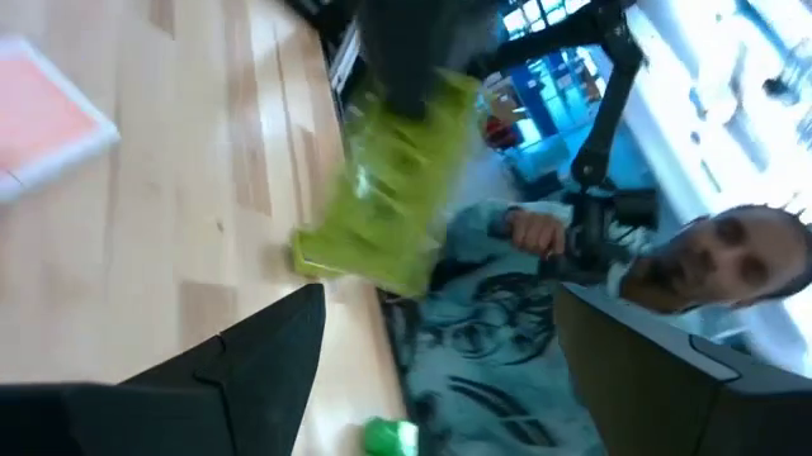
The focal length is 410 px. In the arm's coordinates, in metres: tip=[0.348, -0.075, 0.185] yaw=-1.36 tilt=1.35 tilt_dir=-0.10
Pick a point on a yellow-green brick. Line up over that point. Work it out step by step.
Yellow-green brick: pixel (386, 190)
Going straight down, the gripper lands: below the picture
Offset right in the picture ≈ -0.023 m
Offset up in the picture ≈ 0.030 m
Picture right, in the arm's axes = (cos(yaw), sin(yaw)) = (cos(-1.36), sin(-1.36)) = (0.209, -0.978)
Picture up, in the arm's axes = (-sin(yaw), cos(yaw)) = (0.978, 0.209)
Move = offset right × picture right + offset up × picture up = -0.023 × (0.209, -0.978) + 0.030 × (0.978, 0.209) = (0.025, 0.029) m
Goal = tip + move = (0.348, -0.075) + (0.025, 0.029) = (0.373, -0.046) m
Length of the move = √(0.025² + 0.029²) = 0.038 m
Already lined up (within 0.02 m)? 0.038 ≥ 0.02, so no
